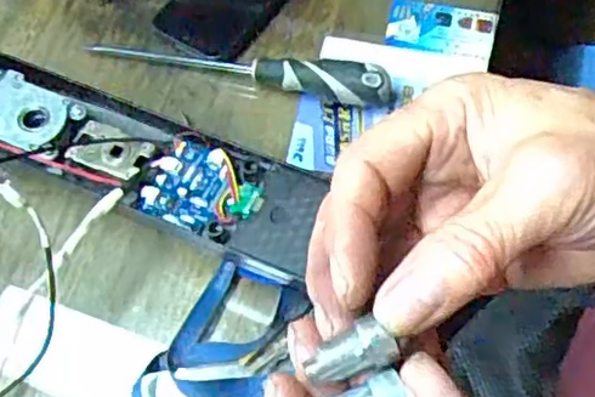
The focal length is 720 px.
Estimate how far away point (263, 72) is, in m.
0.560
